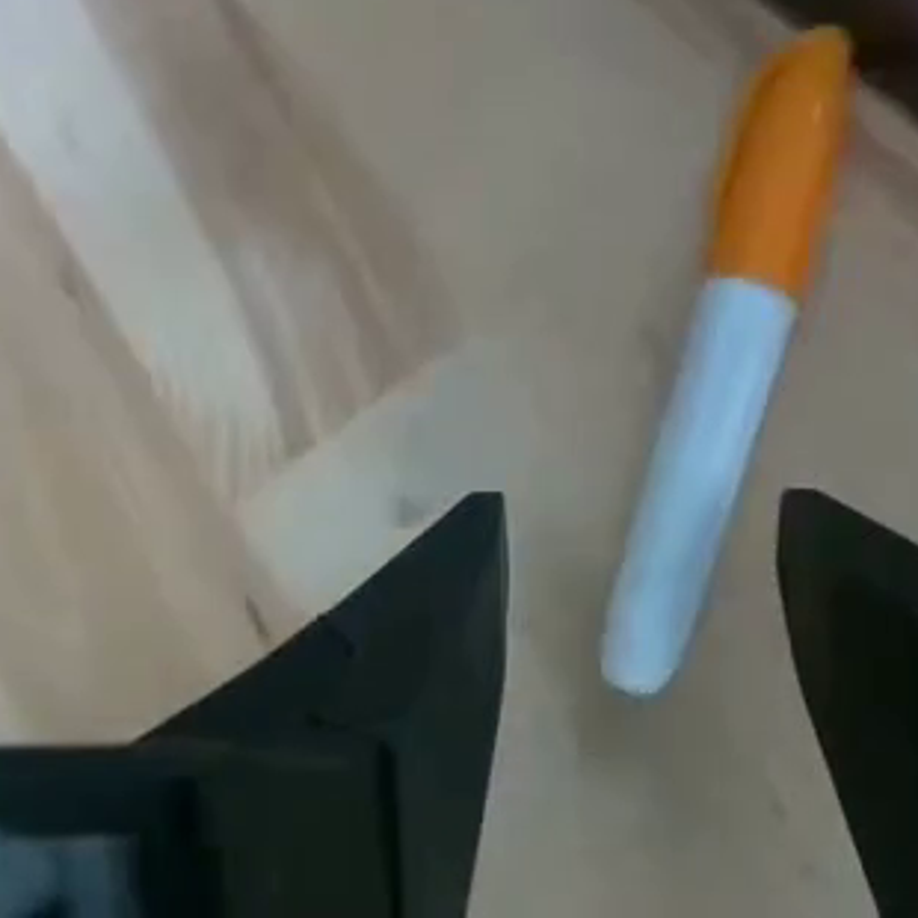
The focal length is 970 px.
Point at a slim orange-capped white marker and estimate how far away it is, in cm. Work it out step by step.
Position in the image: (718, 416)
Opposite edges: (649, 693), (817, 27)
Size in the image = √((817 − 649)² + (693 − 27)²) = 687 px
True size ≈ 8.7 cm
Depth = focal length × true size / size in the image = 970 × 8.7 / 687 = 12.3 cm
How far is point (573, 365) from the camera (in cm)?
13.1
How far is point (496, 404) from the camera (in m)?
0.13
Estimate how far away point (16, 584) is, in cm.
13.3
